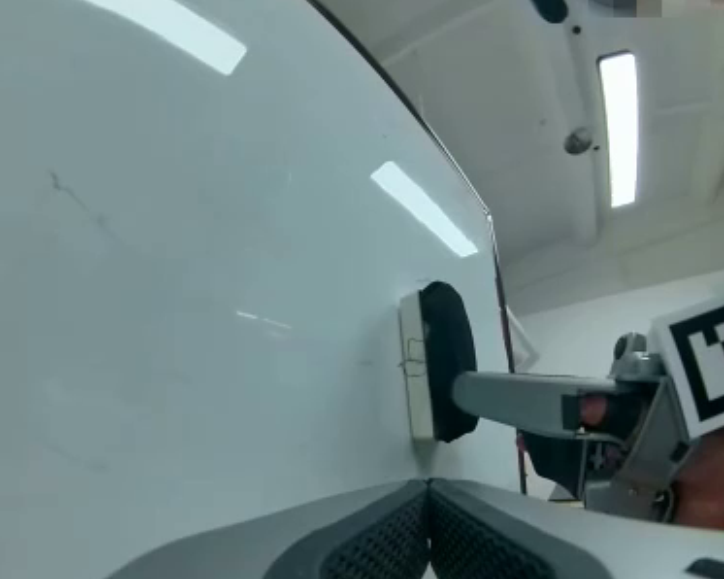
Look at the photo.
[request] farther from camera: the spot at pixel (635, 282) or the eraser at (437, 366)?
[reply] The spot at pixel (635, 282).
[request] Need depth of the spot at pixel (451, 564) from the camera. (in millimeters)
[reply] 69mm.
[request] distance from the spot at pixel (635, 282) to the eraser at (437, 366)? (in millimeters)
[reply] 3515mm.
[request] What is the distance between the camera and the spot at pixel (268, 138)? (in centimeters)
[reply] 18.9cm.
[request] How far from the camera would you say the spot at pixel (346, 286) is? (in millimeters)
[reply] 199mm.
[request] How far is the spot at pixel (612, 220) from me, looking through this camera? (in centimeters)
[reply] 271.6cm.
